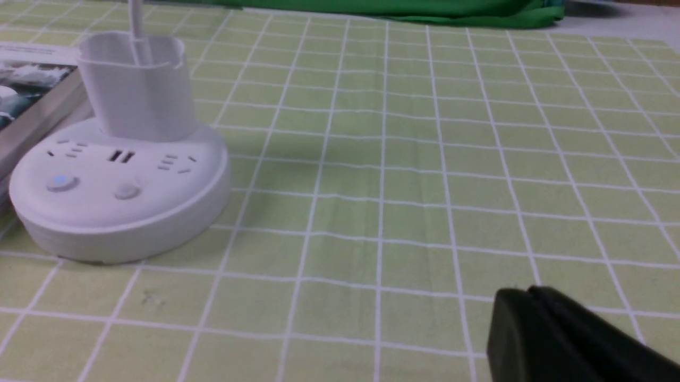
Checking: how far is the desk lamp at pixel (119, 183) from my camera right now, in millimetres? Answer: About 300 mm.
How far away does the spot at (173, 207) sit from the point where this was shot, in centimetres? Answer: About 29.2 cm.
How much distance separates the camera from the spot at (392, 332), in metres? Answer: About 0.266 m.
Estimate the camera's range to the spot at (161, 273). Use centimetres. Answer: About 28.9 cm.
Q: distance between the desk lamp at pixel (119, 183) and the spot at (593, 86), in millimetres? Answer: About 457 mm.
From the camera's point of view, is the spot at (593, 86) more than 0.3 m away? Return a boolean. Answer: True
